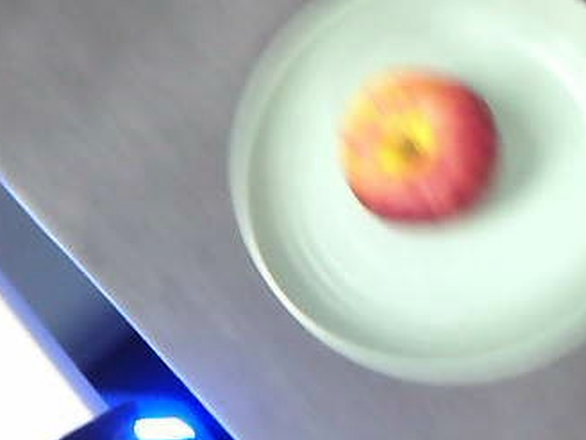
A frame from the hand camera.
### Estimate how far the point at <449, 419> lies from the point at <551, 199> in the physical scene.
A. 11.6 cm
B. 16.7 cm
A.

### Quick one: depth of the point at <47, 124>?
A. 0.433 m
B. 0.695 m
A.

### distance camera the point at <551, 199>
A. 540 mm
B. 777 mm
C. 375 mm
C.

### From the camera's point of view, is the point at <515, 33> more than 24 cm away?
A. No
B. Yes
B.

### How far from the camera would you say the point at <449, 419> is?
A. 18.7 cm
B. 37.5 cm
B.

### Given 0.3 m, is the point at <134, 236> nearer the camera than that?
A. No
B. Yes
A.

